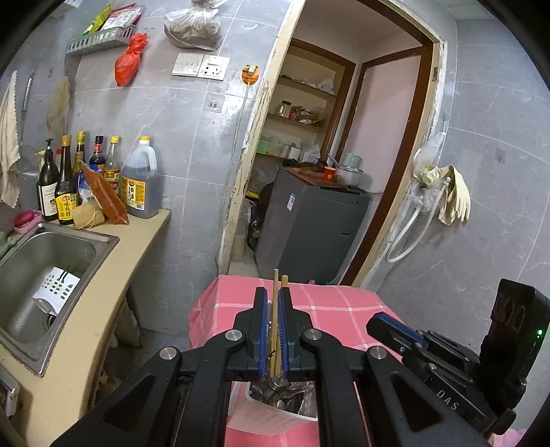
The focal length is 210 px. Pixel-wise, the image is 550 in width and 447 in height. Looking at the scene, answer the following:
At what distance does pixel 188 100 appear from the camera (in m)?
0.517

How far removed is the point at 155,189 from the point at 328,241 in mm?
1046

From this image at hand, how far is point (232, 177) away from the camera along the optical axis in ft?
2.225

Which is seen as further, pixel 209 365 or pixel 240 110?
pixel 240 110

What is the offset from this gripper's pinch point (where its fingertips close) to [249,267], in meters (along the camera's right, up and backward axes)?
(-0.186, -0.198, -1.642)

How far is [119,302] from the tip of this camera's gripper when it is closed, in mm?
358

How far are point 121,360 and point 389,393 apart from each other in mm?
1181

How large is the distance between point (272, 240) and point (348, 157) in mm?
837

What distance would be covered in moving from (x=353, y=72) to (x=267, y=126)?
103.9cm

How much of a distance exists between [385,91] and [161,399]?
179.6cm

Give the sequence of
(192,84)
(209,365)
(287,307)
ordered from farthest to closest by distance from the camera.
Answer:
(192,84) → (287,307) → (209,365)

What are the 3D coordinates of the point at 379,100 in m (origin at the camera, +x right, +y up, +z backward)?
(0.810, 1.041, -1.187)

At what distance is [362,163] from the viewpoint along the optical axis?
141.3cm

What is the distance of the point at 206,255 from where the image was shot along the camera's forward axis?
0.804 metres

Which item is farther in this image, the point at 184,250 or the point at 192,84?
the point at 184,250

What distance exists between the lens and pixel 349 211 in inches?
49.42

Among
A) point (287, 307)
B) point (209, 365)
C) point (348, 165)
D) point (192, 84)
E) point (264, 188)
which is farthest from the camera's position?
point (264, 188)

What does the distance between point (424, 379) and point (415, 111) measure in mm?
1110

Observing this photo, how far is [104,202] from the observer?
0.441 m

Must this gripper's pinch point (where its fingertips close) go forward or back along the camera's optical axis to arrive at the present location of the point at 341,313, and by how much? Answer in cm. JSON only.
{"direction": "forward", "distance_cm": 32.1}

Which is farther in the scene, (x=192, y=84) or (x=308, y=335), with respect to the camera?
(x=192, y=84)

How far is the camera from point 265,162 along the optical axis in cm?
185.5

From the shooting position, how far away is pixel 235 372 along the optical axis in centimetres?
6.6

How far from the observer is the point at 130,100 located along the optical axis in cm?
46.6

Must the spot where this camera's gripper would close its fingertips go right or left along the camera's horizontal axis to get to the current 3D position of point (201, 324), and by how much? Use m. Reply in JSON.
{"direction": "left", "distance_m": 0.162}

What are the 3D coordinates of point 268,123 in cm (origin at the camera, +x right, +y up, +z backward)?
(-2.4, 108.9, -178.2)

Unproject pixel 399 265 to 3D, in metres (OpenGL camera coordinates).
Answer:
(0.651, -0.132, -0.936)
